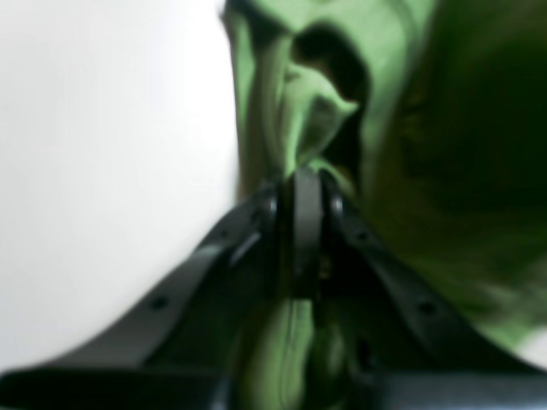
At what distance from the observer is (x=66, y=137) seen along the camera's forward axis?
0.106 meters

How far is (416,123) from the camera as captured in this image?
14.3 cm

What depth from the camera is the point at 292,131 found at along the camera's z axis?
11.5 cm

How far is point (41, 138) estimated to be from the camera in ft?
0.340

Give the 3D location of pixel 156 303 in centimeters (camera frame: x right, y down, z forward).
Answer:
(-2.3, 1.9, 6.2)

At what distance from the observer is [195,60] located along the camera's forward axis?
0.116m

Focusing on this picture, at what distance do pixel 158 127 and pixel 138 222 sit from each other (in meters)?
0.035

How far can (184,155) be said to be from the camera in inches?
4.58

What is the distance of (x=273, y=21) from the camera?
0.387 ft

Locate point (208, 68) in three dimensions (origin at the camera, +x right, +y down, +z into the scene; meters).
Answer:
(-0.024, -0.051, 0.117)

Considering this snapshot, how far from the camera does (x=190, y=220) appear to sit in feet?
0.389

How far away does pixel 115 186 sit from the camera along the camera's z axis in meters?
0.111

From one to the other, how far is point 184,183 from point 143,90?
0.035 m

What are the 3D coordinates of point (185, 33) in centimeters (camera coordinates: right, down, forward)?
(-3.2, -6.2, 11.4)
